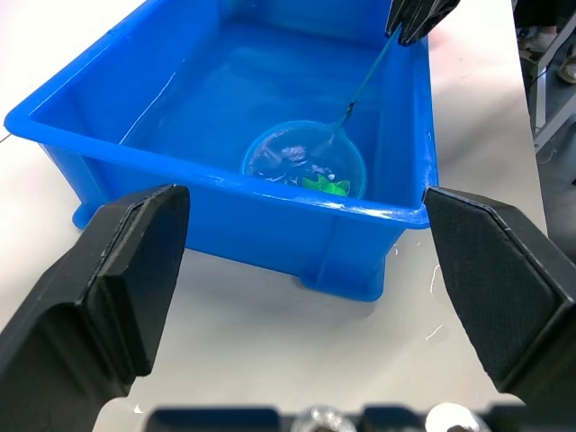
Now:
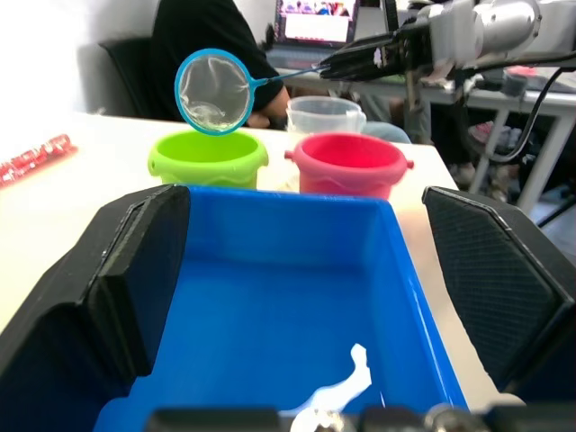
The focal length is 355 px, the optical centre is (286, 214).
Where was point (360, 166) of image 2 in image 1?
out of view
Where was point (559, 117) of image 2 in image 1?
out of view
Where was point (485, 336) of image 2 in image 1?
on the gripper
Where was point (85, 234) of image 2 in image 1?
on the gripper
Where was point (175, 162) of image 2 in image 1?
out of view
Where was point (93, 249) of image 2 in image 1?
on the gripper
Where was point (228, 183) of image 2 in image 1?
out of view
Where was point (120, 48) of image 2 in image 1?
out of view
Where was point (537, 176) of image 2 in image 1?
out of view
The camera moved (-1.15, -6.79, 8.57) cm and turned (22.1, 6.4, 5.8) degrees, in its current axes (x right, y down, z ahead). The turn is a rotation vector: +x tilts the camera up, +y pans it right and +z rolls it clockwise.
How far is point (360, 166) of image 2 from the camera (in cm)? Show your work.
Same point in image 1: out of view, so can't triangulate
Estimated depth ≈ 38.0 cm
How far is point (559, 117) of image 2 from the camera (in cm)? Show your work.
Same point in image 1: out of view, so can't triangulate
Estimated depth ≈ 104.7 cm
